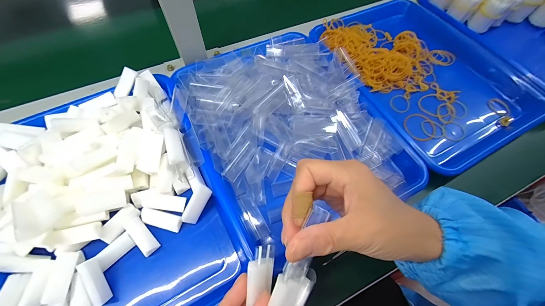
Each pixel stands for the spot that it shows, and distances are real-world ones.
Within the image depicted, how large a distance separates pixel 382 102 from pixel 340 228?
25.6cm

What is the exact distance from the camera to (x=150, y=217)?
28.2cm

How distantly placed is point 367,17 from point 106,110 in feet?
1.707

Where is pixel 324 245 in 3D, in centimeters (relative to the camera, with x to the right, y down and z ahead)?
(3.6, 6.3, 16.4)

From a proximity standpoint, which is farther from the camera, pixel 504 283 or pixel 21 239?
pixel 21 239

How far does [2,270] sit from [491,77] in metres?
0.697

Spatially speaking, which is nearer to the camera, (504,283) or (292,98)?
(504,283)

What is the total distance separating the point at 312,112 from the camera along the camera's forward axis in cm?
33.0

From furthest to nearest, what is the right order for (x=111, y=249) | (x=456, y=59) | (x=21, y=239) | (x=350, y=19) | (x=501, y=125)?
(x=350, y=19) > (x=456, y=59) > (x=501, y=125) > (x=111, y=249) > (x=21, y=239)

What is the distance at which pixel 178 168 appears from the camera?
1.009ft

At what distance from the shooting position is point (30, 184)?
261 millimetres

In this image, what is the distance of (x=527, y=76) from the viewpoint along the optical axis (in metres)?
0.378

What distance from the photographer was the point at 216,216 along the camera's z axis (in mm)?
291

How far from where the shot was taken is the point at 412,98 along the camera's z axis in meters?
0.381

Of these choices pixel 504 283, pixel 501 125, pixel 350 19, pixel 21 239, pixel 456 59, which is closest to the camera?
pixel 504 283

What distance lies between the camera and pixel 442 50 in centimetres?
43.3

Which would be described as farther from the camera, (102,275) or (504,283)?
(102,275)

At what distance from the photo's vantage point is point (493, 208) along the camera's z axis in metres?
0.210

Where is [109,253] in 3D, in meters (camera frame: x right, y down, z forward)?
(-0.182, 0.113, 0.268)

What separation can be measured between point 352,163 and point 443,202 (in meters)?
0.089

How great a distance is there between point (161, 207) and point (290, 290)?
0.594ft

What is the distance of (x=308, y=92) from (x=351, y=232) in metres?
0.214

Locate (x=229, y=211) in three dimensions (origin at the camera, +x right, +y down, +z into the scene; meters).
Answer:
(-0.048, 0.066, 0.270)
